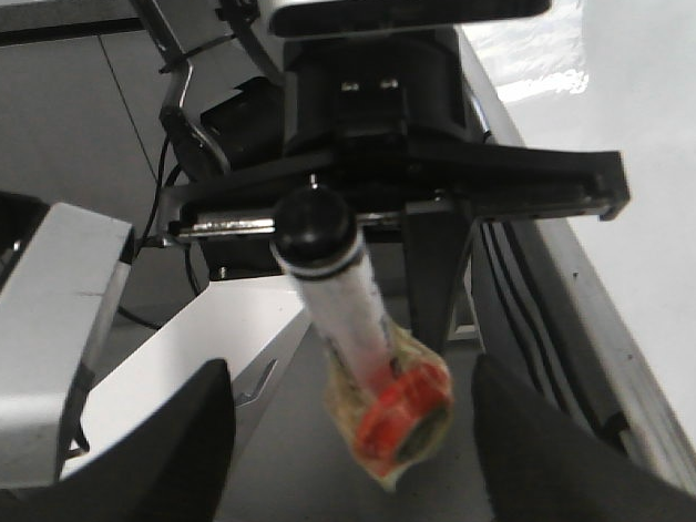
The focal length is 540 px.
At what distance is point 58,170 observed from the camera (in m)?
1.28

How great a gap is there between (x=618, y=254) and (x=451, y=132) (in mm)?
179

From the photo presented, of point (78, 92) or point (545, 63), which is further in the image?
point (78, 92)

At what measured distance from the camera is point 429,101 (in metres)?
0.17

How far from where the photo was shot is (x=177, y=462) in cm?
8.5

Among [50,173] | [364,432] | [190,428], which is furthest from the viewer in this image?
[50,173]

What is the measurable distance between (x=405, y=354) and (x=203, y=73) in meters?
0.34

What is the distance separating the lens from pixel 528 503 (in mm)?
85

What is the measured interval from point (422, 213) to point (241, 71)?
307 millimetres

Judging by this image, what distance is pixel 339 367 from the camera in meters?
0.11

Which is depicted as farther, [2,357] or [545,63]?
[545,63]

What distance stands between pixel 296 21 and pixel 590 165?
3.88 inches

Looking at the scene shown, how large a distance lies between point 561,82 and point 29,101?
1.14 meters

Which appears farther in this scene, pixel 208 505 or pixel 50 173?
pixel 50 173

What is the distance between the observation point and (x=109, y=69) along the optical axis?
1.09m

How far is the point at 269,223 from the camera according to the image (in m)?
0.19

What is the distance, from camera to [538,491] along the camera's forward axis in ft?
0.26

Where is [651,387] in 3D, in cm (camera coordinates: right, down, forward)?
(14.1, 5.9, 25.5)

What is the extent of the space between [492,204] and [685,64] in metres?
0.23

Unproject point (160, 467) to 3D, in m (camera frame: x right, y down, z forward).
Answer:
(-0.027, 0.029, 0.079)

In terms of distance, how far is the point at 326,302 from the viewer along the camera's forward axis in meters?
0.10

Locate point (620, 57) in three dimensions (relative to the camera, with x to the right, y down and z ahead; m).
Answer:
(0.182, -0.137, 0.362)

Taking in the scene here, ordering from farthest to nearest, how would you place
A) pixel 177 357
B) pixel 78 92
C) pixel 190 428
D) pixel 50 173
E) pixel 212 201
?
pixel 50 173, pixel 78 92, pixel 177 357, pixel 212 201, pixel 190 428
